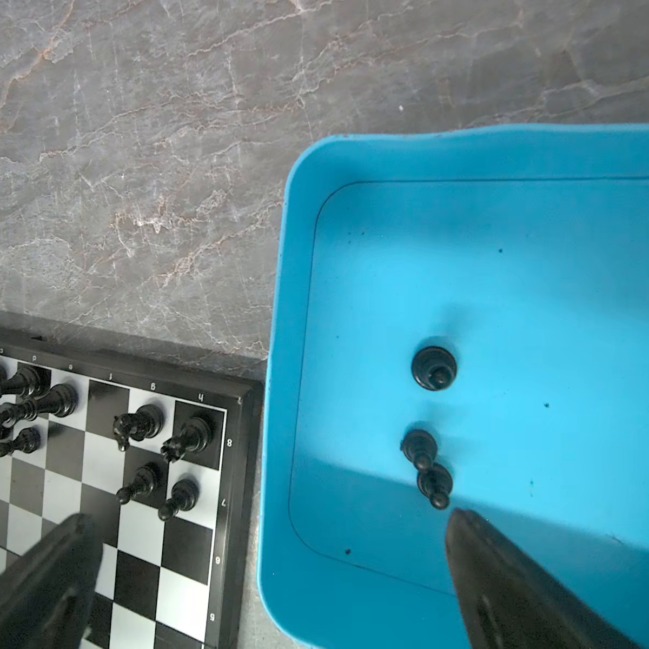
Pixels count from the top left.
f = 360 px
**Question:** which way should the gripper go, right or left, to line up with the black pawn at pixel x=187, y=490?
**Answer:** Left.

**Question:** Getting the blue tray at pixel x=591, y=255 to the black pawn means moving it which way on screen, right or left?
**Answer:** Left.

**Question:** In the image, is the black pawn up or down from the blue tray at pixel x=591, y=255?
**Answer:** Down.

